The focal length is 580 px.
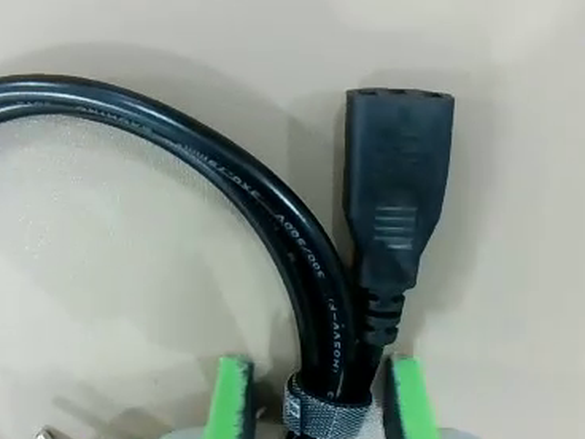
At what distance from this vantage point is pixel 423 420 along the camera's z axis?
4.47 inches

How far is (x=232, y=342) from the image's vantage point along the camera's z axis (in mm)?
147

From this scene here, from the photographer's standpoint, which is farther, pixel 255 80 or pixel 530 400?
pixel 530 400

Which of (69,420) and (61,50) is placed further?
(69,420)

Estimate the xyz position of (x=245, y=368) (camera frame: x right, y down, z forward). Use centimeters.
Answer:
(-1.2, 3.7, 14.0)

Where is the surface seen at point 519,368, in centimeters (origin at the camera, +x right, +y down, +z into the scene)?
(6.5, 4.2, 15.2)

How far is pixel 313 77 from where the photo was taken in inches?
4.97

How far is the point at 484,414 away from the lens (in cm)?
15.6

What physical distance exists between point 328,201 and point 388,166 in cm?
2.2

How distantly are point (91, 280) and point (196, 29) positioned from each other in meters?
0.068

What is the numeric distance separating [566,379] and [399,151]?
0.304 feet

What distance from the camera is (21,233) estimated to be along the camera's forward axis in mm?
137

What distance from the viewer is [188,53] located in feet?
0.407

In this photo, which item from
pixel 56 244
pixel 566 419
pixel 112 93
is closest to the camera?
pixel 112 93

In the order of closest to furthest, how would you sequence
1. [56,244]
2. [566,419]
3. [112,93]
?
[112,93]
[56,244]
[566,419]

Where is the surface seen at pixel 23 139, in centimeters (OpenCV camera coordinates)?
(-6.5, -2.0, 12.9)

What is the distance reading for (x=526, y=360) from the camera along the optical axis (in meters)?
0.151

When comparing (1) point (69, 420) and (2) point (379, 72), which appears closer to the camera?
(2) point (379, 72)

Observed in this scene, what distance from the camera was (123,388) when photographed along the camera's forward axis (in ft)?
0.498

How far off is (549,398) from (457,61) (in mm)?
103

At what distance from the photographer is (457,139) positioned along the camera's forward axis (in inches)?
5.15

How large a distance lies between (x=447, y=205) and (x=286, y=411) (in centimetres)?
6.4

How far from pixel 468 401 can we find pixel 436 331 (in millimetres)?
27
